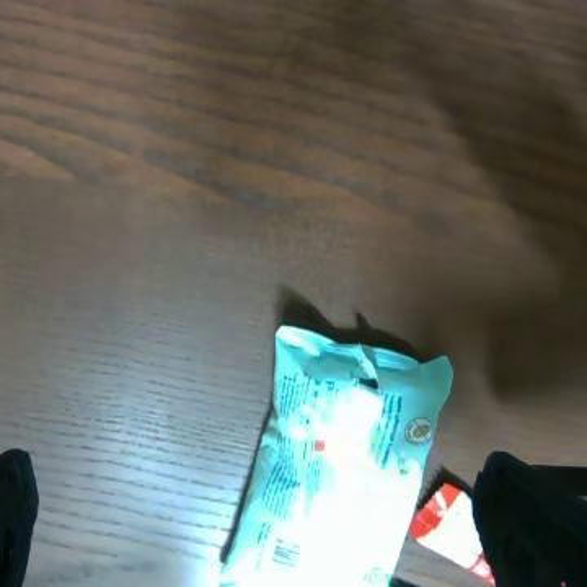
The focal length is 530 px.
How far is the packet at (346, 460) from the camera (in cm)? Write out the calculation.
Physical size ≈ 7.7 cm
Endpoints: (258, 439), (423, 479)
Size in pixels = √((423 - 258)² + (479 - 439)²) = 170 px
Distance from the camera = focal length × physical size / size in pixels = 530 × 7.7 / 170 = 24.0 cm
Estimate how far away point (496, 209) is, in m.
0.25
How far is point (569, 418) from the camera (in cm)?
26.0
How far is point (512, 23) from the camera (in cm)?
24.4
